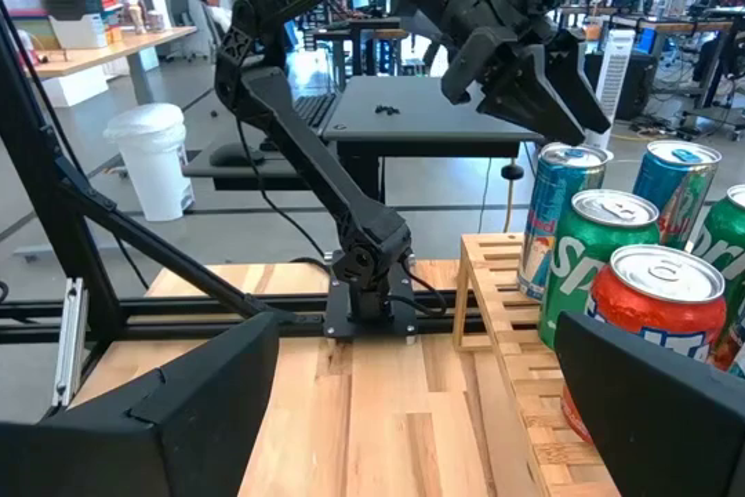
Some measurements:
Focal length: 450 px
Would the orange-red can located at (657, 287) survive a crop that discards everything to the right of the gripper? no
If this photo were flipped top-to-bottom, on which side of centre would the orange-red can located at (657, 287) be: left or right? right
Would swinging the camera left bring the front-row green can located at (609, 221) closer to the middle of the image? no
